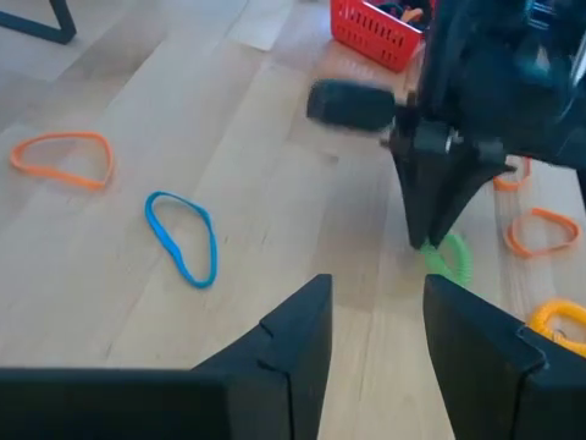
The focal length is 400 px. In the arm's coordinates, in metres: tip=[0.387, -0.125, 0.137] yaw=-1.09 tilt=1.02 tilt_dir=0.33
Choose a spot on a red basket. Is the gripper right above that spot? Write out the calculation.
Red basket: pixel (387, 40)
Spot straight below the gripper: (299, 407)
Gap right in the image: about 0.060 m
Gap up in the image: about 0.329 m
Image right, in the arm's axes = (cos(yaw), sin(yaw)) = (cos(-1.09), sin(-1.09)) = (0.462, -0.887)
Image up, in the arm's axes = (-sin(yaw), cos(yaw)) = (0.887, 0.462)
Move = gap right * image right + gap up * image up = 0.060 * (0.462, -0.887) + 0.329 * (0.887, 0.462) = (0.320, 0.099) m
Goal = tip + move = (0.387, -0.125) + (0.320, 0.099) = (0.707, -0.026) m
Length of the move = sqrt(0.320^2 + 0.099^2) = 0.335 m
Lined up (within 0.02 m)? 0.335 >= 0.02, so no
